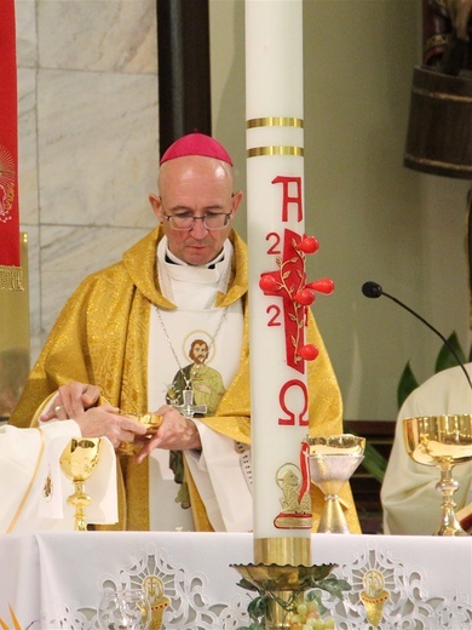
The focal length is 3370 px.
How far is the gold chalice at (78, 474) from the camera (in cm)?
873.4
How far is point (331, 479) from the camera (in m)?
8.85
